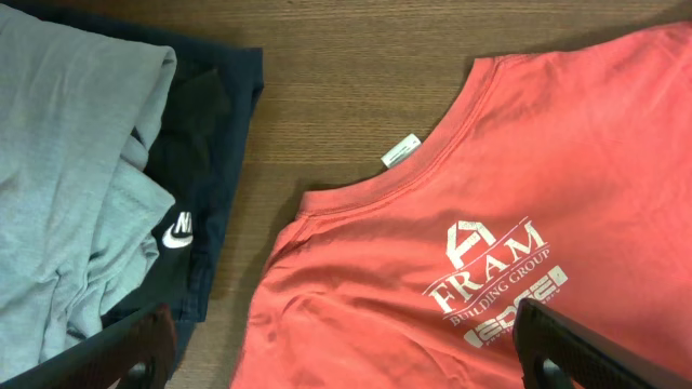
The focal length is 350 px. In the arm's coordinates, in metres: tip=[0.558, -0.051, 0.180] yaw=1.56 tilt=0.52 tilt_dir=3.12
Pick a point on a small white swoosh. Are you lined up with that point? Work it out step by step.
Small white swoosh: at (174, 242)
Going straight down, the gripper lands at: (342, 251)
Offset right in the picture ≈ -0.113 m
Offset up in the picture ≈ 0.009 m
Picture right, in the arm's axes = (cos(yaw), sin(yaw)) = (cos(1.56), sin(1.56)) = (0.011, 1.000)
Picture up, in the arm's axes = (-sin(yaw), cos(yaw)) = (-1.000, 0.011)
Move = offset right × picture right + offset up × picture up = -0.113 × (0.011, 1.000) + 0.009 × (-1.000, 0.011) = (-0.010, -0.113) m
Goal = tip + move = (0.558, -0.051) + (-0.010, -0.113) = (0.548, -0.164) m
Length of the move = √((-0.010)² + (-0.113)²) = 0.113 m
Lined up (within 0.02 m)? 0.113 ≥ 0.02, so no
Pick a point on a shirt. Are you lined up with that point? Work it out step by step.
Shirt: at (532, 209)
Going straight down, the gripper lands at: (342, 251)
Offset right in the picture ≈ 0.152 m
Offset up in the picture ≈ 0.035 m
Picture right, in the arm's axes = (cos(yaw), sin(yaw)) = (cos(1.56), sin(1.56)) = (0.011, 1.000)
Picture up, in the arm's axes = (-sin(yaw), cos(yaw)) = (-1.000, 0.011)
Move = offset right × picture right + offset up × picture up = 0.152 × (0.011, 1.000) + 0.035 × (-1.000, 0.011) = (-0.033, 0.152) m
Goal = tip + move = (0.558, -0.051) + (-0.033, 0.152) = (0.525, 0.101) m
Length of the move = √((-0.033)² + 0.152²) = 0.156 m
Lined up (within 0.02 m)? 0.156 ≥ 0.02, so no
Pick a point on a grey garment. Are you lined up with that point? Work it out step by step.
Grey garment: at (84, 81)
Going straight down, the gripper lands at: (342, 251)
Offset right in the picture ≈ -0.146 m
Offset up in the picture ≈ 0.102 m
Picture right, in the arm's axes = (cos(yaw), sin(yaw)) = (cos(1.56), sin(1.56)) = (0.011, 1.000)
Picture up, in the arm's axes = (-sin(yaw), cos(yaw)) = (-1.000, 0.011)
Move = offset right × picture right + offset up × picture up = -0.146 × (0.011, 1.000) + 0.102 × (-1.000, 0.011) = (-0.104, -0.145) m
Goal = tip + move = (0.558, -0.051) + (-0.104, -0.145) = (0.454, -0.196) m
Length of the move = √((-0.104)² + (-0.145)²) = 0.178 m
Lined up (within 0.02 m)? 0.178 ≥ 0.02, so no
